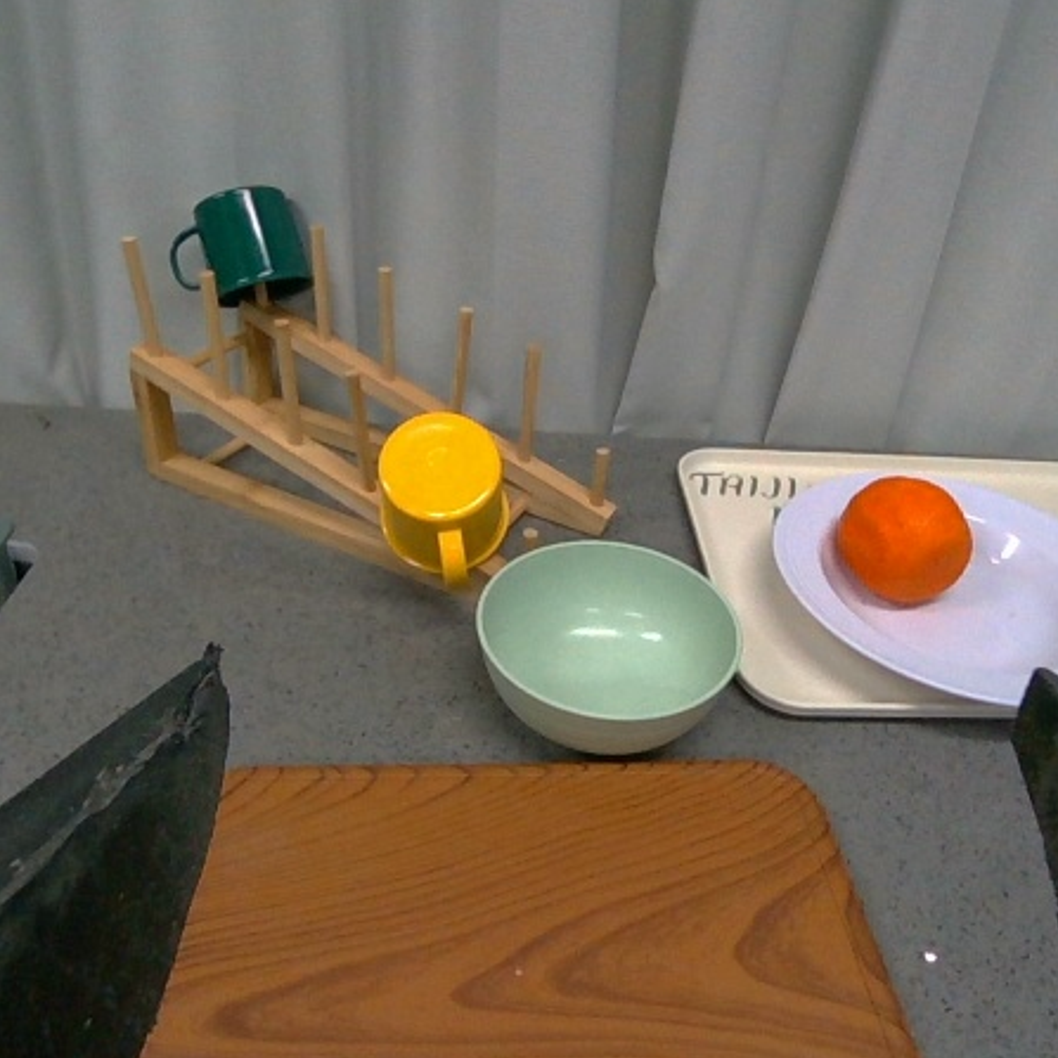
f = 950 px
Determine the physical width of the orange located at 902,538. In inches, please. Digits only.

3.0

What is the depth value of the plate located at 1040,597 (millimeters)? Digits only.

623

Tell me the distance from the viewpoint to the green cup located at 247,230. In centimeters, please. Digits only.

66.3

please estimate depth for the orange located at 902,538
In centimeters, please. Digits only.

56.1

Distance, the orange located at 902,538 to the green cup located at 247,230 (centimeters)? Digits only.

48.3

